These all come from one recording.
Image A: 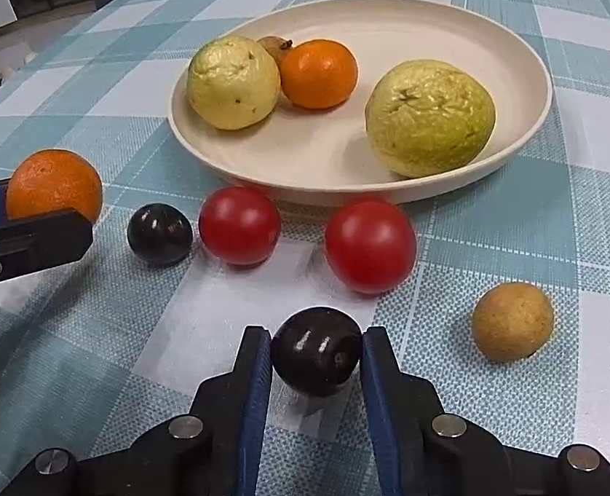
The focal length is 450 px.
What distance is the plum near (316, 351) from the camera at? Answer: 11.2 centimetres
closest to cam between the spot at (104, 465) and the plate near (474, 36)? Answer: the spot at (104, 465)
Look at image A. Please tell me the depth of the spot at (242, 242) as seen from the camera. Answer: 15.5 centimetres
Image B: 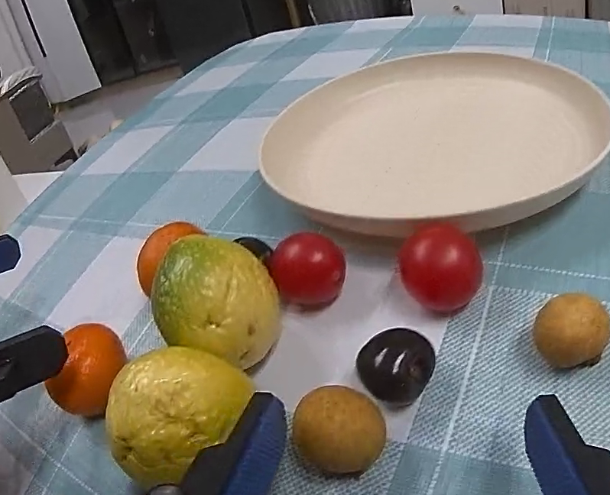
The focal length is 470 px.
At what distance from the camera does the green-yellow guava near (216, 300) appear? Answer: 15.2 centimetres
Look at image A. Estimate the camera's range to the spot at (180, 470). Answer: 6.8 centimetres
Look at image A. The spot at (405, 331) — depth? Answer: 14.4 centimetres
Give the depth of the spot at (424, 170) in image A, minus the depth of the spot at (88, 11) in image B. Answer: -263.3 centimetres
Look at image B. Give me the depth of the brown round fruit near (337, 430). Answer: 12.3 centimetres
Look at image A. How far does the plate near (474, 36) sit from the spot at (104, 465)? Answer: 27.9 centimetres
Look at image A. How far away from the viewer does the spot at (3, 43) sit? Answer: 235.6 centimetres
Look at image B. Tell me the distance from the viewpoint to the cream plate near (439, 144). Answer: 25.7 centimetres
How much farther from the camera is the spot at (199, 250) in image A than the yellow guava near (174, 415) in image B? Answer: 5.9 centimetres
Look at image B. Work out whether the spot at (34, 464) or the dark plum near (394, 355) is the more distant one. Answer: the spot at (34, 464)
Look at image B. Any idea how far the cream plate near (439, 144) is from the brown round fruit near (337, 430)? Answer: 18.6 centimetres
